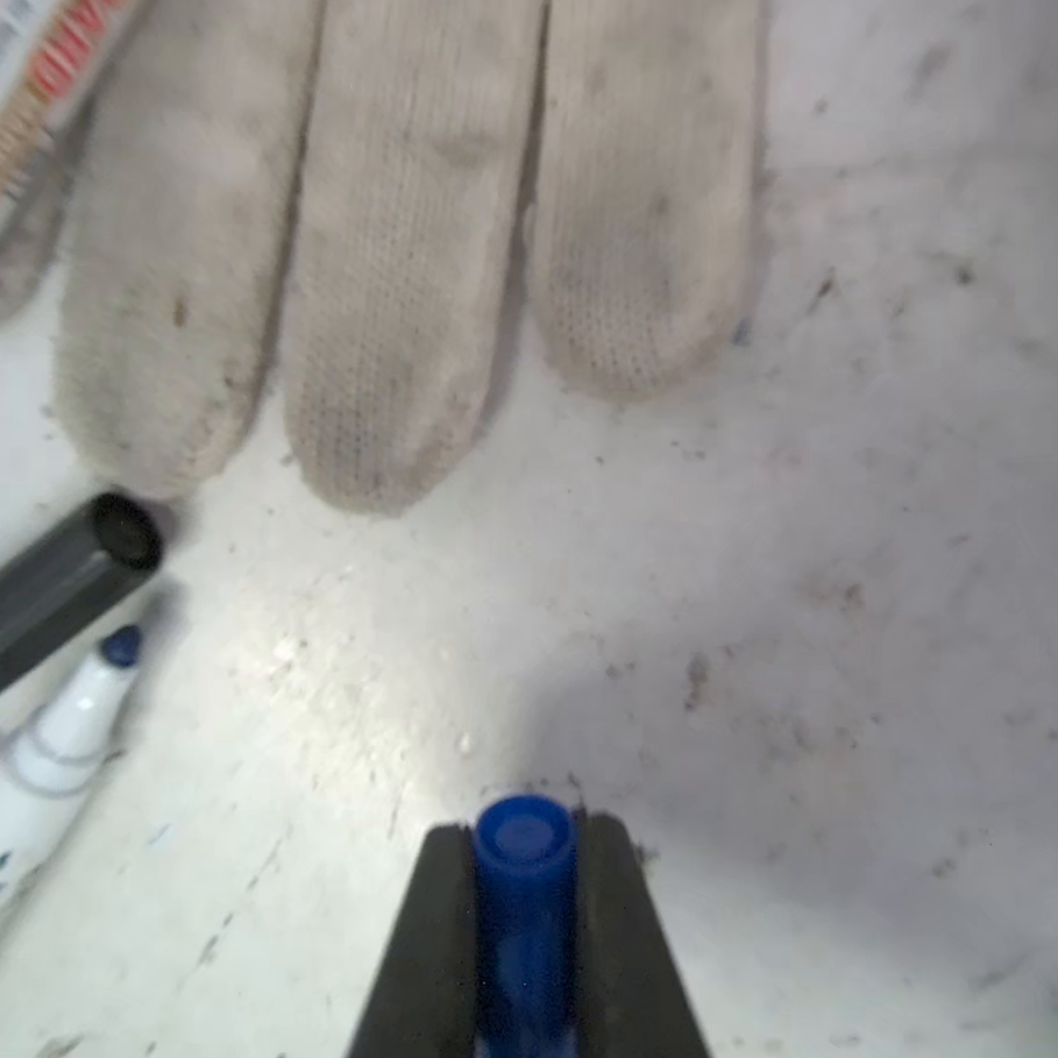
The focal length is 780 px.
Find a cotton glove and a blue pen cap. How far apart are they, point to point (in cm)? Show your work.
Cotton glove: at (449, 37), depth: about 9.5 cm
Blue pen cap: at (526, 832), depth: about 8.9 cm
Difference across the image: about 8.8 cm
Depth difference = 9.5 - 8.9 = 0.6 cm
Total distance = sqrt(difference across the image^2 + depth difference^2) = sqrt(8.8^2 + 0.6^2) = 8.8 cm
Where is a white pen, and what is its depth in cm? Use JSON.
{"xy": [30, 794], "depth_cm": 10.8}
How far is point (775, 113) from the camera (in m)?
0.096
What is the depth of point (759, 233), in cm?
9.8
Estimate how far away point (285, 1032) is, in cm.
11.9
